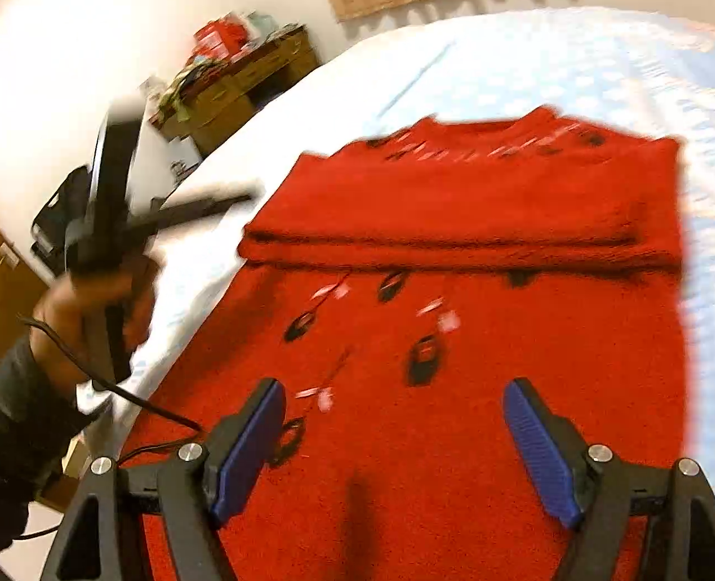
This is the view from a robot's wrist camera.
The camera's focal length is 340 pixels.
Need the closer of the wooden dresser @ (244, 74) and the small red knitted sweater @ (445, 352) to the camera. It's the small red knitted sweater.
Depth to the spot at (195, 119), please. Estimated at 157.3 centimetres.
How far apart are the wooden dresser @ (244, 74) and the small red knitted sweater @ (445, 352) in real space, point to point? 217.4 centimetres or so.
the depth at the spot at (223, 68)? Somewhere near 155.6 centimetres.
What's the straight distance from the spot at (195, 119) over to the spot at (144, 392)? Roughly 180.3 centimetres in a straight line.
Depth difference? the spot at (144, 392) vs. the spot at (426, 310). Depth difference is 8.1 centimetres.
